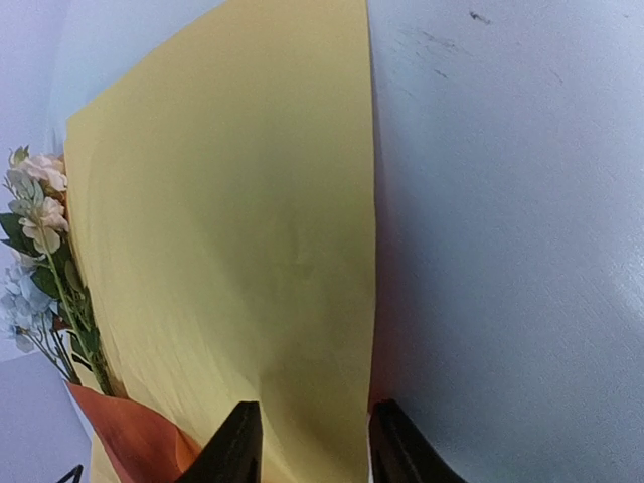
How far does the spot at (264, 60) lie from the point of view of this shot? 10.8 cm
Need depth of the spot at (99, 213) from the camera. 22.8 cm
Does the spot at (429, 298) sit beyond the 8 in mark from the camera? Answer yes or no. no
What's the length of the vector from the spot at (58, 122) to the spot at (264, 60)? 38.8 cm
